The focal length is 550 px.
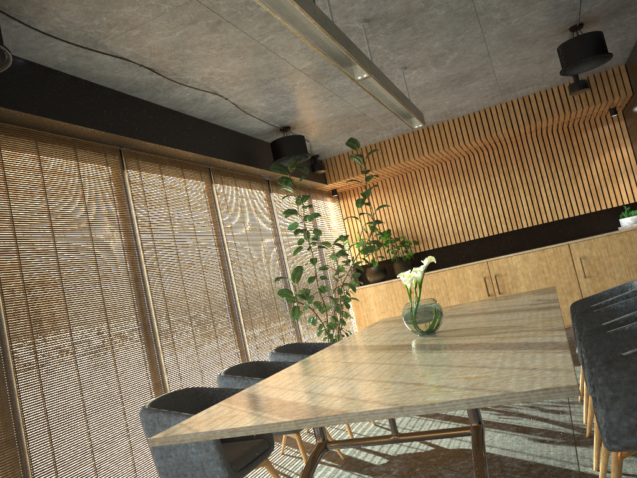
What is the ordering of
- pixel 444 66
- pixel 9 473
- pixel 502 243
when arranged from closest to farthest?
1. pixel 9 473
2. pixel 444 66
3. pixel 502 243

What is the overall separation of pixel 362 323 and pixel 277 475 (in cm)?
601

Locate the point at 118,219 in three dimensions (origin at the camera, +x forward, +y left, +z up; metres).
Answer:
(4.84, 1.75, 0.17)

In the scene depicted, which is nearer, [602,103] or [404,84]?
[404,84]

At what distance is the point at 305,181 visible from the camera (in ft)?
28.2

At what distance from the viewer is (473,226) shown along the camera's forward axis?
948 centimetres

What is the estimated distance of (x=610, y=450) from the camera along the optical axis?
2.49 m

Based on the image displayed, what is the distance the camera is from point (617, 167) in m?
8.65

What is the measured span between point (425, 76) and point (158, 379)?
170 inches

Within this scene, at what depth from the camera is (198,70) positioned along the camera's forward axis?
15.8 ft

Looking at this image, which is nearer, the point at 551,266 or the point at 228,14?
the point at 228,14

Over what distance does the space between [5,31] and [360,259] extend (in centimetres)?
745

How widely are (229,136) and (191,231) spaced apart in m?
1.39

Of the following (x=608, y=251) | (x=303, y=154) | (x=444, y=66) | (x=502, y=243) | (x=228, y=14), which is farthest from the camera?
(x=502, y=243)

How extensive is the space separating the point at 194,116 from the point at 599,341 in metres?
4.47

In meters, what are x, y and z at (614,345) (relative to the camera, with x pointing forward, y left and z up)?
(2.99, -1.60, -0.58)

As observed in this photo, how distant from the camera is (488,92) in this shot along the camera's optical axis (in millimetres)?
7484

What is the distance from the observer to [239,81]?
5.26 metres

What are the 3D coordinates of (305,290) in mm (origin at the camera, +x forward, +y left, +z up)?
(7212, 167, -679)

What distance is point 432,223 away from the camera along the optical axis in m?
9.94

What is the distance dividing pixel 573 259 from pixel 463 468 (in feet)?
18.2

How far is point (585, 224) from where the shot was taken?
900 cm

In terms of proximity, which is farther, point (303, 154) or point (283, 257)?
point (283, 257)
